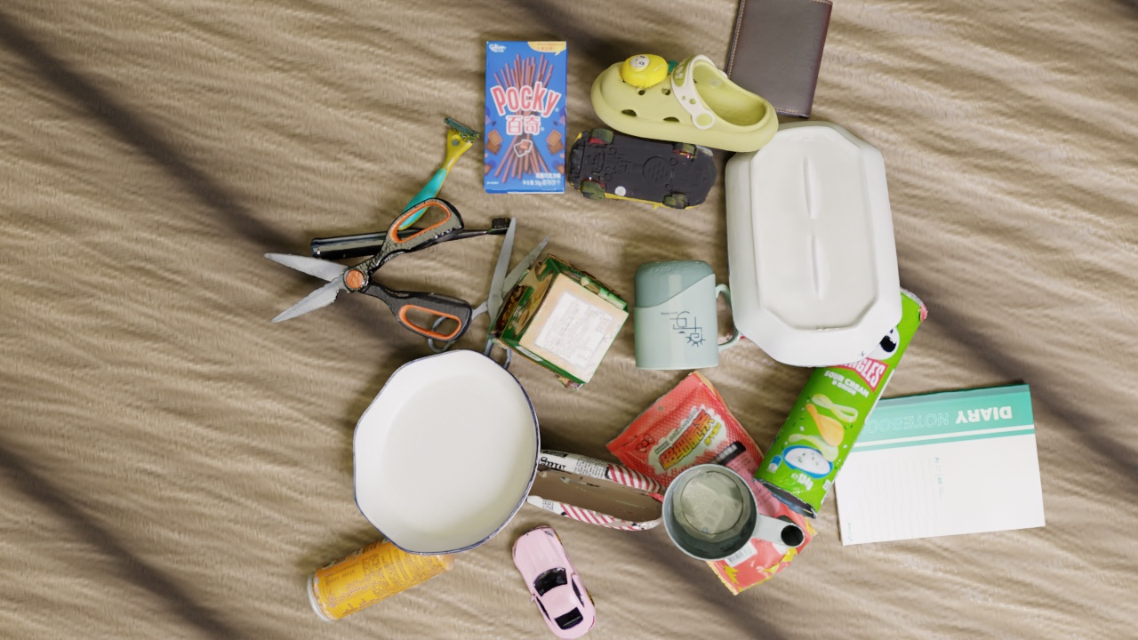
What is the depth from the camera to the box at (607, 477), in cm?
81.7
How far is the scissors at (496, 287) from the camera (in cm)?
86.4
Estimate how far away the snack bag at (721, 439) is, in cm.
83.9
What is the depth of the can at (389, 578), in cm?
85.4
